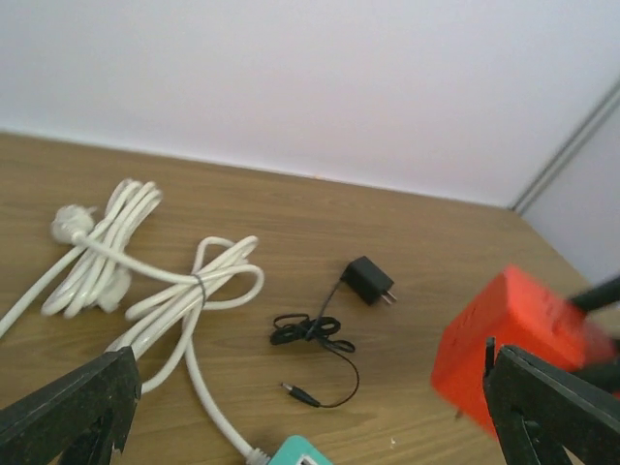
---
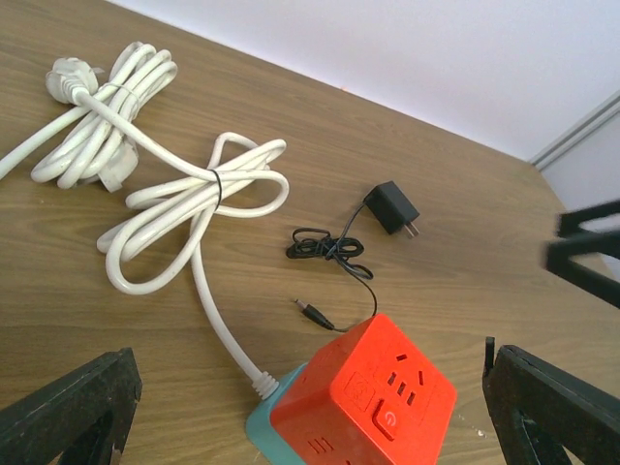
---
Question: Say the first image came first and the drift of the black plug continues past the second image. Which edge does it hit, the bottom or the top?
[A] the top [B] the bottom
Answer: [A] the top

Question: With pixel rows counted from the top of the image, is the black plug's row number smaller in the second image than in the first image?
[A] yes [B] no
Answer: [A] yes

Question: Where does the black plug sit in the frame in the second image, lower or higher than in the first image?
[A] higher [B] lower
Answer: [A] higher

